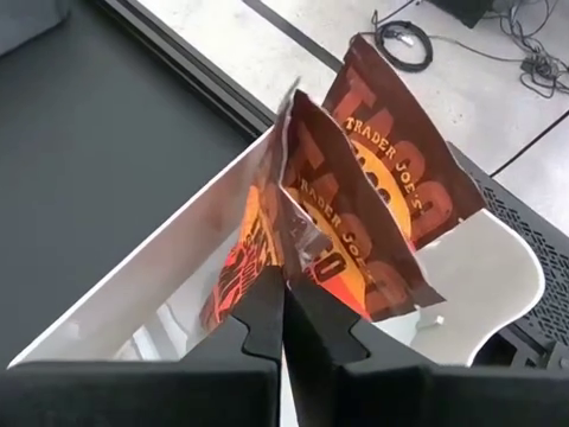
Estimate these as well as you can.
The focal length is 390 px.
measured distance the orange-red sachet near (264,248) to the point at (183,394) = 97 millimetres
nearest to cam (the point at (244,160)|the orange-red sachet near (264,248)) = the orange-red sachet near (264,248)
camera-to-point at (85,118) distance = 248 millimetres
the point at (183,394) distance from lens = 35 millimetres
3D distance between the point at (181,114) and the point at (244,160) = 123 millimetres
